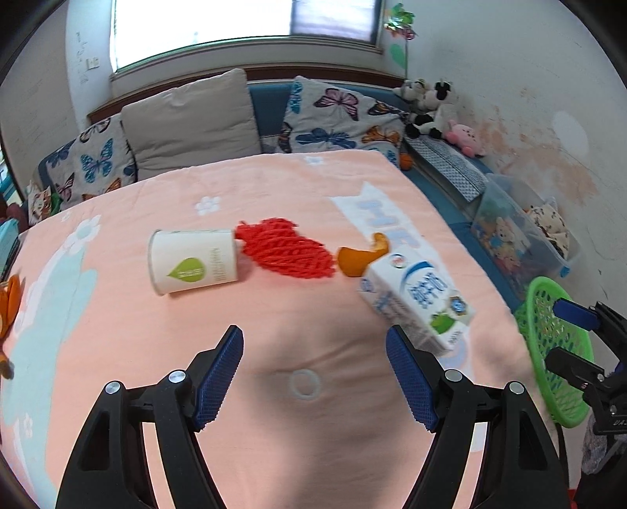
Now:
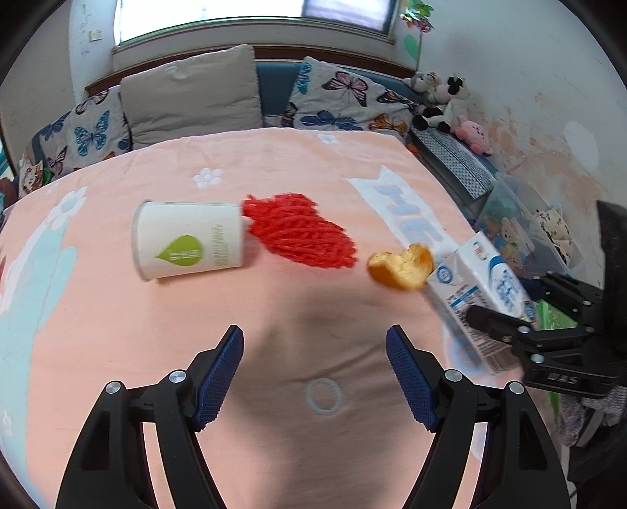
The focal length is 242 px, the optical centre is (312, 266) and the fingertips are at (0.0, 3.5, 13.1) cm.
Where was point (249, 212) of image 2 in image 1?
[241, 235]
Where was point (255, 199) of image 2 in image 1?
[246, 225]
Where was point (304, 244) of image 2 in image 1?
[286, 259]
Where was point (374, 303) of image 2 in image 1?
[350, 306]
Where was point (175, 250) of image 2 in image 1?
[182, 270]
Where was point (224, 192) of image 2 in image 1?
[221, 217]
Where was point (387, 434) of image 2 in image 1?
[360, 418]
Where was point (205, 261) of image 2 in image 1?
[207, 278]
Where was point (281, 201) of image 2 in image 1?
[266, 225]
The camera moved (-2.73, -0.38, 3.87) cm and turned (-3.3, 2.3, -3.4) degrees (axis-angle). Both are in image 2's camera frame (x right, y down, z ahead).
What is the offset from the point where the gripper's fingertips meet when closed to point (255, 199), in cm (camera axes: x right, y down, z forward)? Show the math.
In image 1: (246, 225)
Lens distortion: too large to triangulate
Depth ~ 20.2 cm
Right of the camera ~ -5.0 cm
Down from the camera ~ -5.8 cm
Offset = (right, down, depth) - fingertips = (-5.0, -5.8, 20.2) - (0.0, 3.5, 13.1) = (-5.0, -9.3, 7.1) cm
Between the fingers? no
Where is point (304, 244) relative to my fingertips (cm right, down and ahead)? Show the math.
In image 1: (286, 259)
Lens distortion: small
With the camera's turn undone = (286, 259) rotated by (3.3, -2.3, 3.4) degrees = (277, 243)
Disparity in x = 277 - 304 = -27 px
Pixels from centre = 277 - 312 = -35 px
Depth = (focal length * move right - pixels from centre * move ahead) / disparity = (242 * (-2.73) - (-35) * 3.87) / (-27) = (-660.66 - (-135.45)) / (-27) = -525.21 / (-27) = 19.5 cm
Right of the camera = (x - centre x) * depth / focal length = (304 - 312) * 19.5 / 242 = -0.6 cm
Down from the camera = (y - centre y) * depth / focal length = (244 - 266) * 19.5 / 242 = -1.8 cm
Offset = (right, down, depth) - fingertips = (-0.6, -1.8, 19.5) - (0.0, 3.5, 13.1) = (-0.6, -5.3, 6.4) cm
Between the fingers? no
